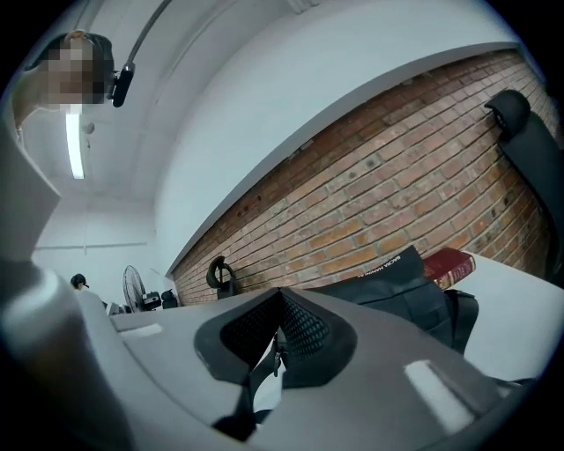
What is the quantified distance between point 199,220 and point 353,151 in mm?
976

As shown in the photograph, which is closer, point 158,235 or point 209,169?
point 209,169

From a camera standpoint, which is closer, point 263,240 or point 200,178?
point 263,240

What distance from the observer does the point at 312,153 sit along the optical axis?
0.55 metres

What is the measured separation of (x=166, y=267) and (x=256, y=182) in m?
2.08

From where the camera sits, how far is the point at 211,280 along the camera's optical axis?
1.842ft

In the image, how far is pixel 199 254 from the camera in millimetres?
1164

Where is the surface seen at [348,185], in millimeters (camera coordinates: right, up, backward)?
(259, 149, -476)

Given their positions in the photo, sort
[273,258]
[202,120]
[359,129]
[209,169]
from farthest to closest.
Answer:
[202,120]
[209,169]
[273,258]
[359,129]

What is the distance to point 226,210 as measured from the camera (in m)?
0.80

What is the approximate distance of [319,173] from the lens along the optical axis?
53.9cm

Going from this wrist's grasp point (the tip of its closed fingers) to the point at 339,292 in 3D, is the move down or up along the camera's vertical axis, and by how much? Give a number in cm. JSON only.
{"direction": "down", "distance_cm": 7.0}

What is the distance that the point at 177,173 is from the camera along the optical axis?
114.8 cm

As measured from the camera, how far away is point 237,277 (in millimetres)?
837

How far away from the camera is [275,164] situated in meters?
0.59

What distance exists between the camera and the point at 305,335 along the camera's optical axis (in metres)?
0.07

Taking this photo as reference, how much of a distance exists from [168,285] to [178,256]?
4.297 feet

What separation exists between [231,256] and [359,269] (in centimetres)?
77.2

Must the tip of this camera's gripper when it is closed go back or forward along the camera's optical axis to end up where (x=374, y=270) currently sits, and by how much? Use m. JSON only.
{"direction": "forward", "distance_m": 0.102}

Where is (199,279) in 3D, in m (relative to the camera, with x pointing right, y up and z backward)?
(-0.860, -0.587, -1.203)

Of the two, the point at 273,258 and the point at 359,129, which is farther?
the point at 273,258

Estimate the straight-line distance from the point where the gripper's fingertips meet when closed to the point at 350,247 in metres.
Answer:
0.46

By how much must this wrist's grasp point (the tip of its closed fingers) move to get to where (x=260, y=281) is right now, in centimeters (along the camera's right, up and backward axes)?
(-11.7, -28.0, -61.9)

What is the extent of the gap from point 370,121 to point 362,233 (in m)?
0.46

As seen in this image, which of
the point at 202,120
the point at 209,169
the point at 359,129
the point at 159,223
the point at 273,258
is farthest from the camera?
the point at 159,223

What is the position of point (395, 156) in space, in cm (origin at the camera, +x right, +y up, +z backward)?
(42.0, 25.0, -37.3)

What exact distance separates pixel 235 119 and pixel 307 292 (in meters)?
0.89
